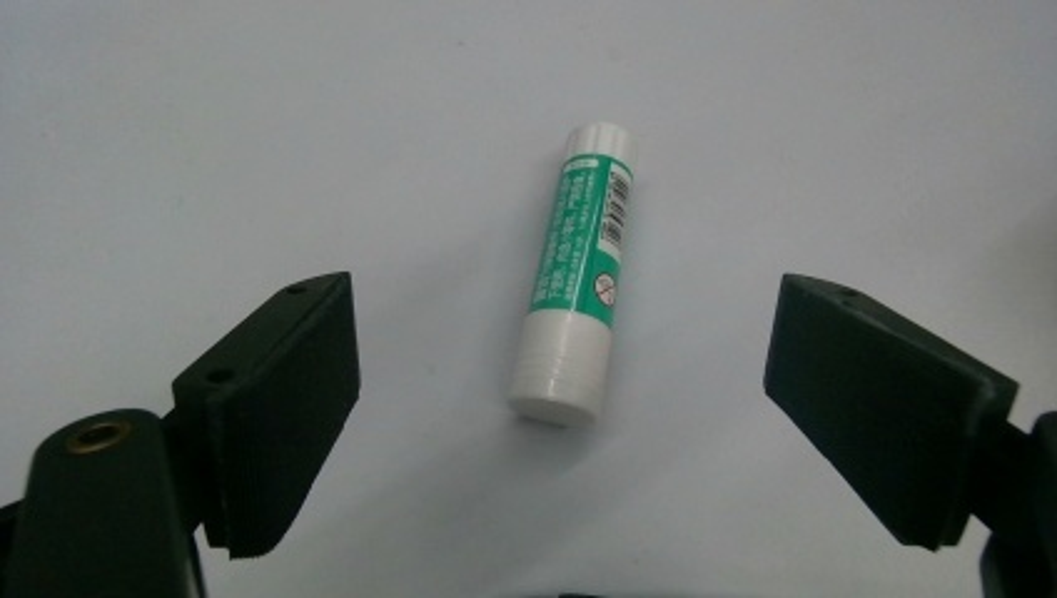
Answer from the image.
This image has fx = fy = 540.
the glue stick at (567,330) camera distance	15cm
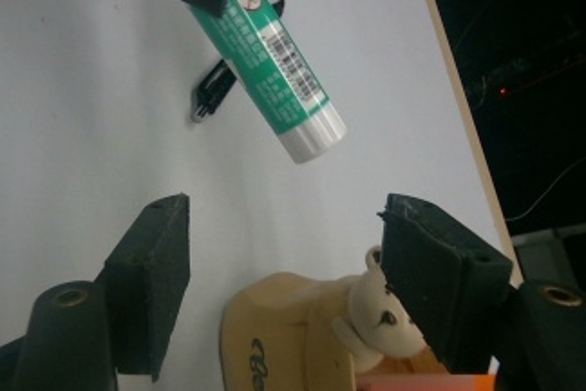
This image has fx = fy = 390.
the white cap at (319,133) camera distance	14cm
